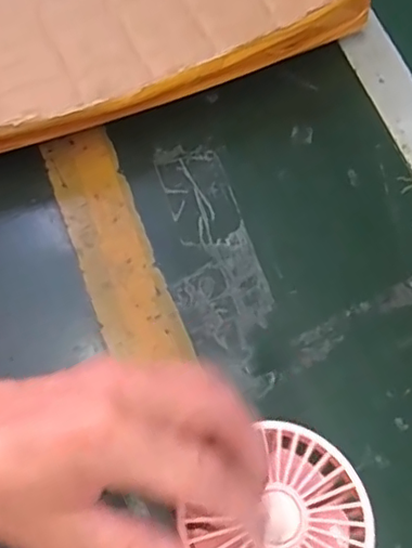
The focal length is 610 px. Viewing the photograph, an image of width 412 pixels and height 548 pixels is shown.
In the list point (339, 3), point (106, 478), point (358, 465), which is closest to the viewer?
point (106, 478)

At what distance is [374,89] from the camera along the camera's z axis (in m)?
0.455

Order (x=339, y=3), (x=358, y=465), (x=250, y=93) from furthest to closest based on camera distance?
(x=250, y=93), (x=339, y=3), (x=358, y=465)

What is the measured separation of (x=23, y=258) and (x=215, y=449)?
0.711 ft

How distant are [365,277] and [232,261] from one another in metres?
0.088

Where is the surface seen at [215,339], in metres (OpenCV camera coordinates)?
(0.006, 0.041, 0.386)

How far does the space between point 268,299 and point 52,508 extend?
0.687 feet

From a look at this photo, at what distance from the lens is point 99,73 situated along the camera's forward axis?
17.60 inches

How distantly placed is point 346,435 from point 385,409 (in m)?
0.029

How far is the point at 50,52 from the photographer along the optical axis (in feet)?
1.460

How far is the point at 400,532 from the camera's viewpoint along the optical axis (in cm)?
35.4

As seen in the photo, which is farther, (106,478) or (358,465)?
(358,465)

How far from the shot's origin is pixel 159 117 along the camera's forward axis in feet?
1.420

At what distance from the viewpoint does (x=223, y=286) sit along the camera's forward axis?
0.398 metres

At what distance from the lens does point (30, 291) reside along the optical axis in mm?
389

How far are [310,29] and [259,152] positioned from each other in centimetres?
9.0

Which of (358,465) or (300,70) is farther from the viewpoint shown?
(300,70)

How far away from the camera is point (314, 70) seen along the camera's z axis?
0.458m

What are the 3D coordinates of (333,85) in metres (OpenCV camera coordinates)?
(0.097, -0.144, 0.457)

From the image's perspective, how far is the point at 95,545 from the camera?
0.743 feet

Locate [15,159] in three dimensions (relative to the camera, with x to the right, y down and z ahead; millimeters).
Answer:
(-132, -79, 416)

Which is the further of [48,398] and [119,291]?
[119,291]

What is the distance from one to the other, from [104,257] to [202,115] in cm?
12.9
